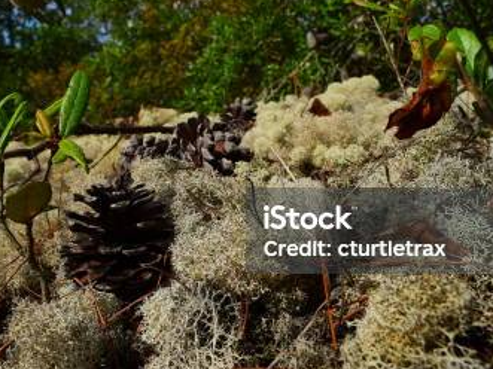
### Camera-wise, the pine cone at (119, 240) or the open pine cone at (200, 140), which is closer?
The pine cone.

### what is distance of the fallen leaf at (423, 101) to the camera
275 millimeters.

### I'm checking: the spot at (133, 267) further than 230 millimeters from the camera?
Yes.

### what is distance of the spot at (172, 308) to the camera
291 millimeters.

